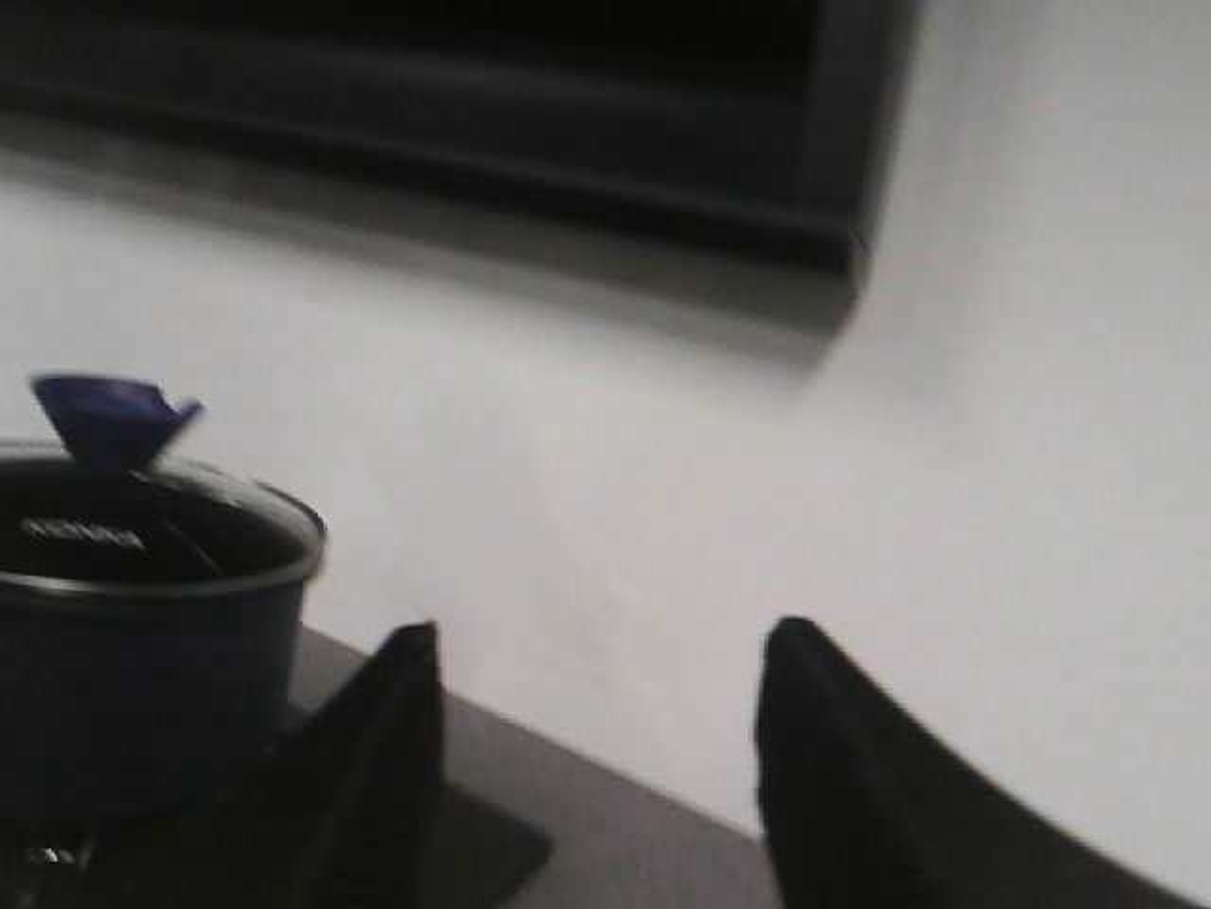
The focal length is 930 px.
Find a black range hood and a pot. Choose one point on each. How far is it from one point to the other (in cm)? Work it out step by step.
Black range hood: at (708, 122), depth ≈ 49.6 cm
Pot: at (123, 724), depth ≈ 31.9 cm
Difference in the image plane ≈ 34.3 cm
Depth difference = 49.6 - 31.9 = 17.7 cm
Total distance = sqrt(difference in the image plane^2 + depth difference^2) = sqrt(34.3^2 + 17.7^2) = 38.6 cm
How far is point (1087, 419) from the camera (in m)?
0.483
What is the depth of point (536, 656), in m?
0.589
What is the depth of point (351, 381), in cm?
62.8
